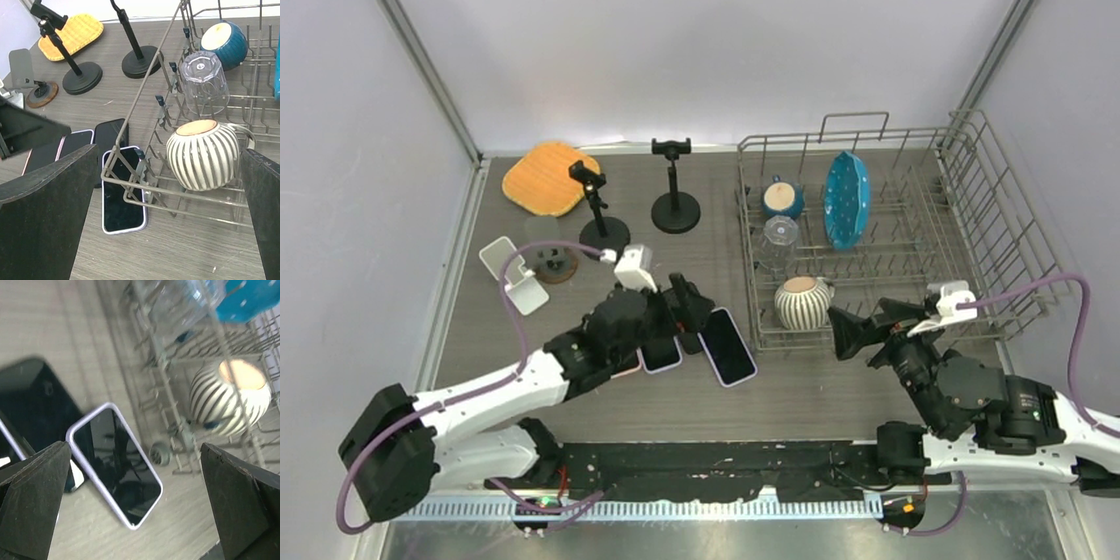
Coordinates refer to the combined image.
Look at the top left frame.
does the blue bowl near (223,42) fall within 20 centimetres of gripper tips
Nope.
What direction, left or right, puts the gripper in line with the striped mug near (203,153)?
right
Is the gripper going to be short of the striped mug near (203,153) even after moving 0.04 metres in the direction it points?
Yep.
